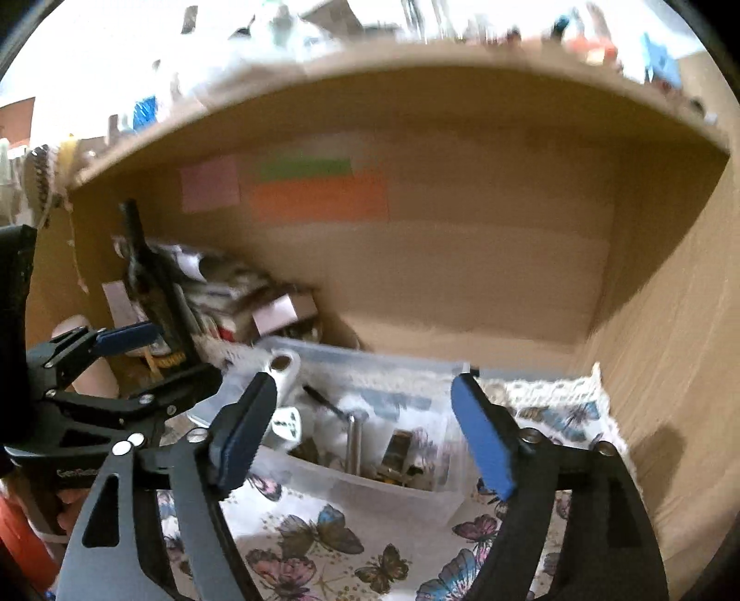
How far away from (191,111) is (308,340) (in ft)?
1.062

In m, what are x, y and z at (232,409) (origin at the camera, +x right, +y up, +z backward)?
(-0.045, -0.035, -0.086)

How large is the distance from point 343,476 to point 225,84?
285mm

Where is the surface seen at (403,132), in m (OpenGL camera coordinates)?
(0.051, 0.214, -0.303)

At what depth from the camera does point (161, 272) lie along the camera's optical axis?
31.9cm

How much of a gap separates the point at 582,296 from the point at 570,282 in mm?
33

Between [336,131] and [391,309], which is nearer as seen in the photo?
[336,131]

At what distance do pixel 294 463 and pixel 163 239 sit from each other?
540mm

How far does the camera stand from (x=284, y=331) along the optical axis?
1.343 feet

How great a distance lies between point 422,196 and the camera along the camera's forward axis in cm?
33.6

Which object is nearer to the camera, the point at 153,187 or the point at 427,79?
the point at 427,79

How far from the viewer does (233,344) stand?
1.262 ft

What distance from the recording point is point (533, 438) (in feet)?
0.234

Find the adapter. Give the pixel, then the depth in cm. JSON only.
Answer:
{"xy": [287, 428], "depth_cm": 27.5}

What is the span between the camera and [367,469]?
0.259 metres

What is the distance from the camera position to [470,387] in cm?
10.2

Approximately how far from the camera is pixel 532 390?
12.53 inches

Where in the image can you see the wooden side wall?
(671, 370)

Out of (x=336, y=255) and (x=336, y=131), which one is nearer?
(x=336, y=131)
